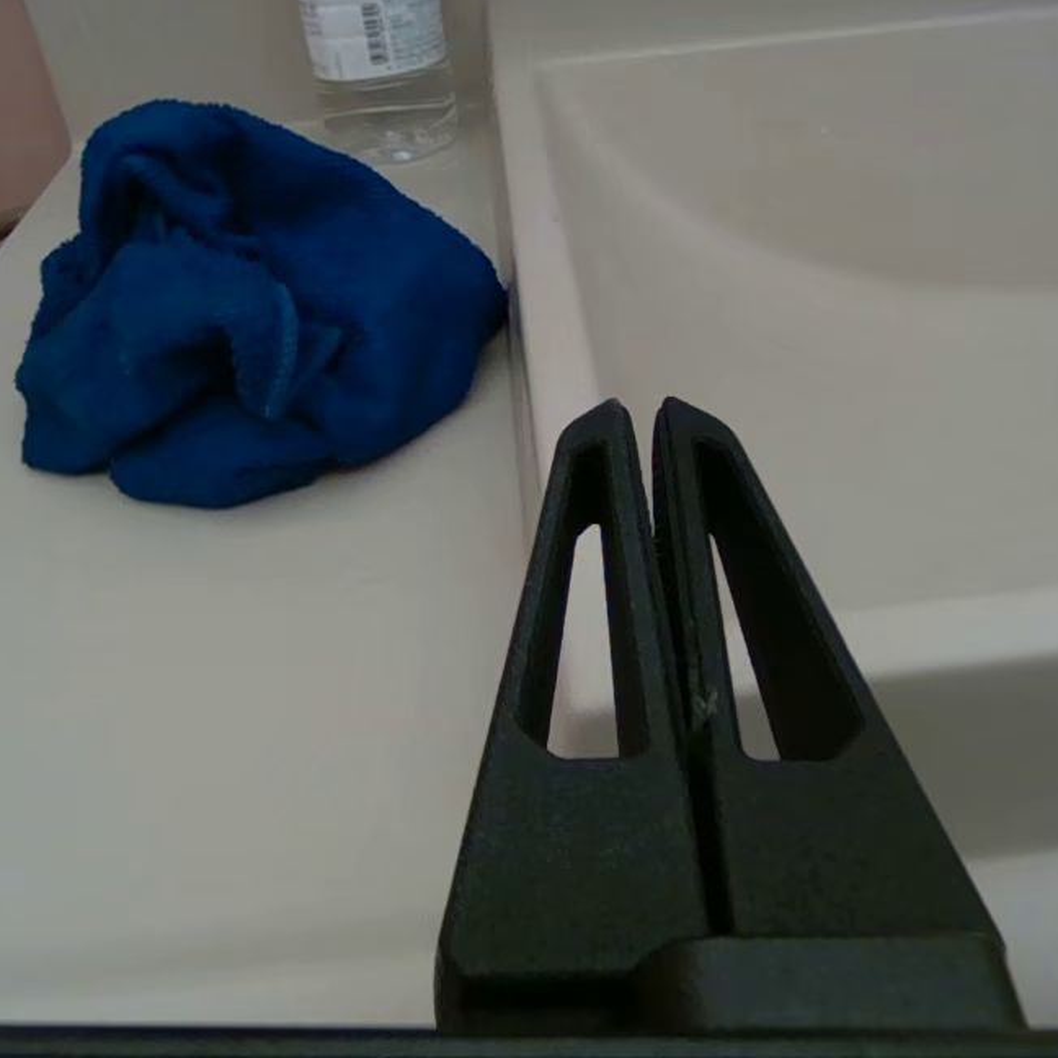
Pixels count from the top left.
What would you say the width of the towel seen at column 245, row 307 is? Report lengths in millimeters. 139 millimeters
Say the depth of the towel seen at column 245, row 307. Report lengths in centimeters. 26.7 centimeters
